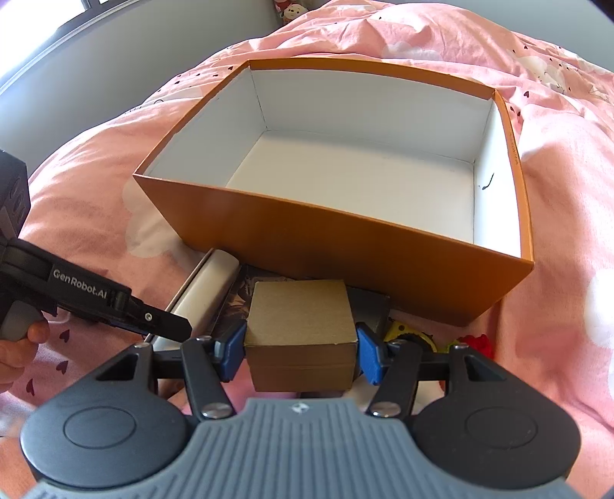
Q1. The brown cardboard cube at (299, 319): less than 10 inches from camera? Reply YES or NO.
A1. YES

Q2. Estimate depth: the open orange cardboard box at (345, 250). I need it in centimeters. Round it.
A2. 19 centimeters

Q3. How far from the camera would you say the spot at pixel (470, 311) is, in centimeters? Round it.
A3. 20 centimeters

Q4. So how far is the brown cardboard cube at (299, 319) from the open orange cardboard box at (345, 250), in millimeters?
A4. 71 millimeters

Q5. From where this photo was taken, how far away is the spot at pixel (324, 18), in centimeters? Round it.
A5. 68 centimeters

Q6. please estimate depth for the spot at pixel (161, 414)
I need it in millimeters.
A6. 51 millimeters

